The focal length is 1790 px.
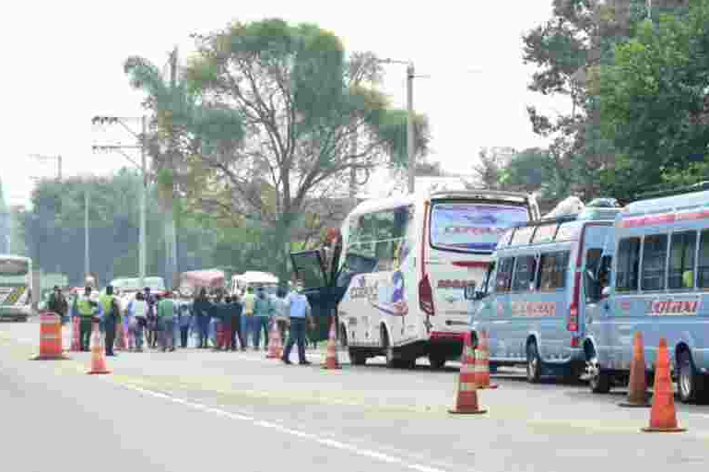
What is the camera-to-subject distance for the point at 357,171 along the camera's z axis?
79928mm

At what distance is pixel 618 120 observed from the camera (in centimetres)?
4531

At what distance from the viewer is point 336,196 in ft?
261

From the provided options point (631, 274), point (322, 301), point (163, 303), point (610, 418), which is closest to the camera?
point (610, 418)

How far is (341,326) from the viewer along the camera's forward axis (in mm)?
41009

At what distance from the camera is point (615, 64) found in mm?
50211

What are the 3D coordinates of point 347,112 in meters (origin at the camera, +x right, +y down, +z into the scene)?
(-0.32, -5.41, 78.16)

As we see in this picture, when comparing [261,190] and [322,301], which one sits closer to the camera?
[322,301]

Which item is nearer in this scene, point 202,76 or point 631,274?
point 631,274

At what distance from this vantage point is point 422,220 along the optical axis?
35.3 metres

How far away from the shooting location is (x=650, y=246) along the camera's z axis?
24.4m

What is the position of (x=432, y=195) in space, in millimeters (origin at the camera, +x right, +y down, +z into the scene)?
(1551, -794, 35437)

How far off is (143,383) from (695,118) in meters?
19.1

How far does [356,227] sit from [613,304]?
14.9 meters

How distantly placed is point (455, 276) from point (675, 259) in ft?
40.0

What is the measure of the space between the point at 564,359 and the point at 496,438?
11.6 m

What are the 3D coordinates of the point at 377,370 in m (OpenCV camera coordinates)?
(0.47, 2.74, 36.62)

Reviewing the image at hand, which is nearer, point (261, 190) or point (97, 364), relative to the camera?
point (97, 364)

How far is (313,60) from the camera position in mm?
77108

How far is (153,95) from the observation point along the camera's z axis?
7890cm

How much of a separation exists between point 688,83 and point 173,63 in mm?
37420

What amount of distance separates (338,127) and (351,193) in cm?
325

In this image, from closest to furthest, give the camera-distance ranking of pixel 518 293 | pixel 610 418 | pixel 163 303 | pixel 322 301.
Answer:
pixel 610 418 → pixel 518 293 → pixel 322 301 → pixel 163 303
